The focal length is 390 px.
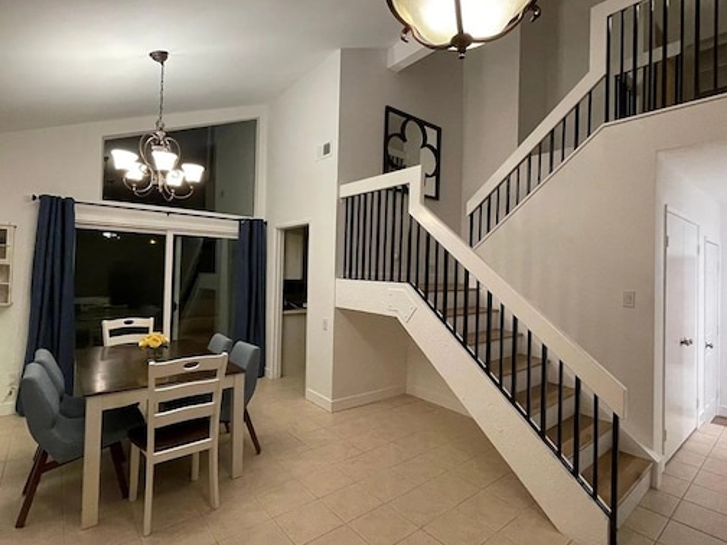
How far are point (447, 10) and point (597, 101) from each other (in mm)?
4036

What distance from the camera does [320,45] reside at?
3.99 meters

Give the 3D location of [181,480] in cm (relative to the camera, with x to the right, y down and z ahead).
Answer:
(-127, 147, 288)

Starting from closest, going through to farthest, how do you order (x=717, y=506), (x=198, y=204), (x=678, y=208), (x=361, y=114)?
(x=717, y=506) < (x=678, y=208) < (x=361, y=114) < (x=198, y=204)

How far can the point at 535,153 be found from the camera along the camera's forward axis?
14.6ft

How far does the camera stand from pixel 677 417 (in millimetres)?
3140

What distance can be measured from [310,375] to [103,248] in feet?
9.20

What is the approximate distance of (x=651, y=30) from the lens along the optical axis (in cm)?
263

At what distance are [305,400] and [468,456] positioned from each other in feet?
6.73

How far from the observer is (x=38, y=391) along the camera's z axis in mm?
2336

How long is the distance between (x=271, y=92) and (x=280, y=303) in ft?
9.05

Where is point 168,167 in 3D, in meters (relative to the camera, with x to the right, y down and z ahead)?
(-1.58, -0.86, 3.30)

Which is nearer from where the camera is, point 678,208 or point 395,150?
point 678,208

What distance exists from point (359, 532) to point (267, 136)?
16.1 ft

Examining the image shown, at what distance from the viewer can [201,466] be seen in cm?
311

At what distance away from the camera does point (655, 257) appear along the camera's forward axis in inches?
104

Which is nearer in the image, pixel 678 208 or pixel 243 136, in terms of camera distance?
pixel 678 208

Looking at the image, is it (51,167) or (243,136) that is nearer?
(51,167)

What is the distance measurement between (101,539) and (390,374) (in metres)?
2.99

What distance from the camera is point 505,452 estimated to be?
8.06 ft

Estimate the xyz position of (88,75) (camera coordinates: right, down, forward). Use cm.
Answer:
(-221, -160, 332)

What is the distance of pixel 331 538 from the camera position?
2.25 metres

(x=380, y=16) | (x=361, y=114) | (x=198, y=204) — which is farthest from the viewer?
(x=198, y=204)
